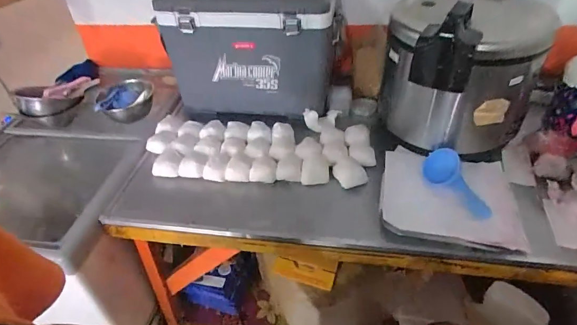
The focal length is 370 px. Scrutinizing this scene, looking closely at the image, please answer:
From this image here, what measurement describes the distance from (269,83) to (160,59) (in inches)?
22.26

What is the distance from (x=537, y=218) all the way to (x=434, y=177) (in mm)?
230

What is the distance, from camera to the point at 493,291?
1.28 m

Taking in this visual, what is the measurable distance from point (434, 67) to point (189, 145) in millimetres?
666

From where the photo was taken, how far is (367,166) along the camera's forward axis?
3.313ft

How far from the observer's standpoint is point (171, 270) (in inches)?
42.66

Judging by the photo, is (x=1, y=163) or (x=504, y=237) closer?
(x=504, y=237)

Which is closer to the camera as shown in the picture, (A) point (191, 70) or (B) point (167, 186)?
(B) point (167, 186)

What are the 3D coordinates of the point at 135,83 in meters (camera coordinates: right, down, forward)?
(-0.521, -0.270, 1.216)

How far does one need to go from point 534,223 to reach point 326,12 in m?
0.70

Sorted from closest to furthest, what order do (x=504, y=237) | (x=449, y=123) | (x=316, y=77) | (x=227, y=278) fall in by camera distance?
(x=504, y=237), (x=449, y=123), (x=316, y=77), (x=227, y=278)

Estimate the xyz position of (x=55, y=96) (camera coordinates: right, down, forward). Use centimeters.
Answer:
(-74.6, -21.0, 113.7)

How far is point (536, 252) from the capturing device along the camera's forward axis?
29.95 inches

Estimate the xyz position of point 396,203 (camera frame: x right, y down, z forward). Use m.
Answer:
(0.253, 0.096, 0.870)

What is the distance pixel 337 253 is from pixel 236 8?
695 mm

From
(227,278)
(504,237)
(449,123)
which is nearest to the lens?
(504,237)

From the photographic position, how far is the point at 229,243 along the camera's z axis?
0.87 m

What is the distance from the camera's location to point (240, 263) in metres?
1.27

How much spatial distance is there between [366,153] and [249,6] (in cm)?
52.9

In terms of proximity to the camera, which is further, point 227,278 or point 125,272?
point 227,278

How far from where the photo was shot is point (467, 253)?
2.567 feet

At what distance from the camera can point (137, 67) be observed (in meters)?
1.48

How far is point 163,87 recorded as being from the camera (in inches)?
50.80
